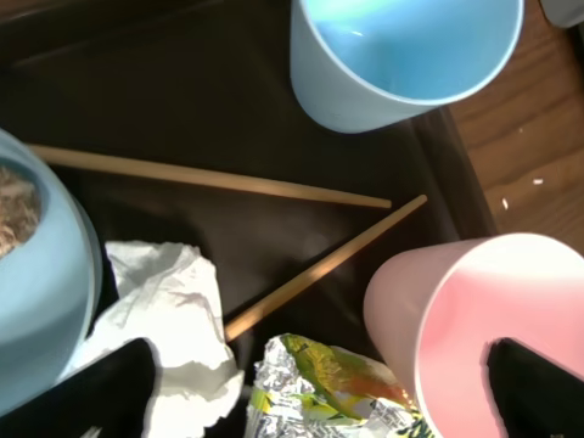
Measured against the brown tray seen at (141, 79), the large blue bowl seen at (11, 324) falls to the left in the image.
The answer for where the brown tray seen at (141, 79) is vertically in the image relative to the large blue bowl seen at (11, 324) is up.
